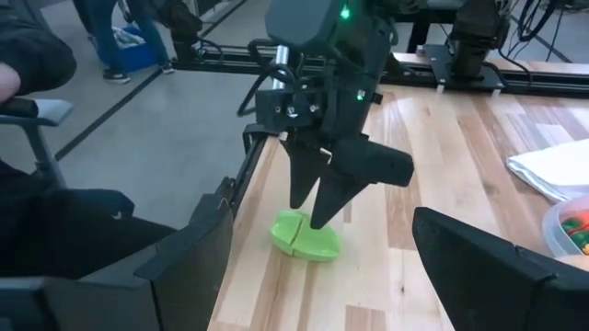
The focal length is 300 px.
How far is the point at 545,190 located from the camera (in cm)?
39.1

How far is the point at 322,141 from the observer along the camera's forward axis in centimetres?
29.5

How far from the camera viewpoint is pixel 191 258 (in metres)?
0.073

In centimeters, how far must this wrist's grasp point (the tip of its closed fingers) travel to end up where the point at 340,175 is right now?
16.2

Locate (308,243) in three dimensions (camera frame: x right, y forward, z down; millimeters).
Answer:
(14, 307, 76)

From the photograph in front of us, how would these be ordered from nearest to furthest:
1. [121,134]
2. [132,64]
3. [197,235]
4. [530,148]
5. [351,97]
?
[197,235] → [351,97] → [530,148] → [121,134] → [132,64]

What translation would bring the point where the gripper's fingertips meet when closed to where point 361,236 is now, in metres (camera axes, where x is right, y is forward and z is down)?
(0.066, 0.237, 0.060)

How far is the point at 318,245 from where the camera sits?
307mm

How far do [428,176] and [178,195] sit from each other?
1.324 metres

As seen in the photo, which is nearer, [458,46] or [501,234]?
[501,234]

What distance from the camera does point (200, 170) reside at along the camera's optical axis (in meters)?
1.625

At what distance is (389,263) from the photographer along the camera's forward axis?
0.321m

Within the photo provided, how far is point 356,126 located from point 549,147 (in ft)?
1.307

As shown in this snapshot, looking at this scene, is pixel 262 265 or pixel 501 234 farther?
pixel 501 234

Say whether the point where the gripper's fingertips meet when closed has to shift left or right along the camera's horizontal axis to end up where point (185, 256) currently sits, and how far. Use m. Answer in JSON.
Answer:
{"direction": "left", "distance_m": 0.036}

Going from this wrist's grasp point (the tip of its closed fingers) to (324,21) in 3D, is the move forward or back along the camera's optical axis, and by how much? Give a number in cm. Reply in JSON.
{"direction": "forward", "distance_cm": 10.8}

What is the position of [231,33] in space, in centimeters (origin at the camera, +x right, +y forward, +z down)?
(-63.2, 297.2, -134.8)

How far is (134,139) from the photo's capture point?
183.0 centimetres

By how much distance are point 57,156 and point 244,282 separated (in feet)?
6.364

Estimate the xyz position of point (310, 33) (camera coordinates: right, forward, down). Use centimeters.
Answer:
(1.2, 22.2, -10.1)

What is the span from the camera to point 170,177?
62.43 inches

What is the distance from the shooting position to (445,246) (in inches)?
3.40

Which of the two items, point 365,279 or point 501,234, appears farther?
point 501,234

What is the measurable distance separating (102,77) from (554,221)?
2932 mm

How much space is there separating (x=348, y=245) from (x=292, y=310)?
0.314ft

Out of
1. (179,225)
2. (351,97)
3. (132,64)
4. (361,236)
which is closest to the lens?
(351,97)

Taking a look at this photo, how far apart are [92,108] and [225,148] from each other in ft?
3.661
